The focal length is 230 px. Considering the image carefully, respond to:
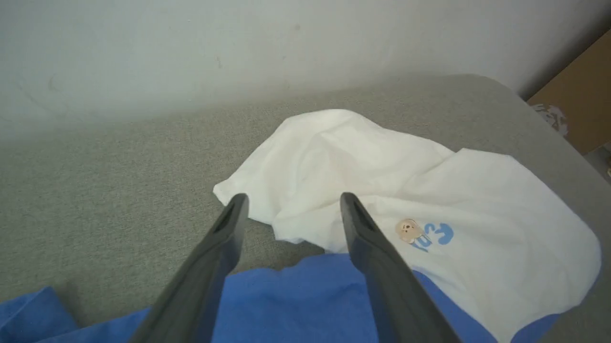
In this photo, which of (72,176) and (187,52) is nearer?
(72,176)

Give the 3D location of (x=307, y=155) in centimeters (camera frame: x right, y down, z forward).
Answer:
(0.5, -1.2, 23.6)

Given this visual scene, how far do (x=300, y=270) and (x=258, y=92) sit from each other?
362 millimetres

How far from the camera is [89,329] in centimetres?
13.7

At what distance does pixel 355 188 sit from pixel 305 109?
151mm

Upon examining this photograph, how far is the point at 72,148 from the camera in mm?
248

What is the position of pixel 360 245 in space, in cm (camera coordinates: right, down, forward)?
(2.0, 2.6, 7.9)

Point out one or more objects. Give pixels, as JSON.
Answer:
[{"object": "brown cardboard box", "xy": [578, 109]}]

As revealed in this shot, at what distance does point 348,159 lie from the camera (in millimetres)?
242

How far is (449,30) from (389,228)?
1.567 ft

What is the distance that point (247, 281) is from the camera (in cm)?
17.0

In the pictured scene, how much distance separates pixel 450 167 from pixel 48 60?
51.0 cm

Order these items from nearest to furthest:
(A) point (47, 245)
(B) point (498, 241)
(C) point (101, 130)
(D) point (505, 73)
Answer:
1. (A) point (47, 245)
2. (B) point (498, 241)
3. (C) point (101, 130)
4. (D) point (505, 73)

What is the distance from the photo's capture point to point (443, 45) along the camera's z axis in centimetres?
49.6

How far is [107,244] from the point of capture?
7.40 inches

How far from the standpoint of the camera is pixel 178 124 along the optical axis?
289 millimetres

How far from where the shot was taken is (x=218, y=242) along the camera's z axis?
7.5 centimetres

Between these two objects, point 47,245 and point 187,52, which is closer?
point 47,245
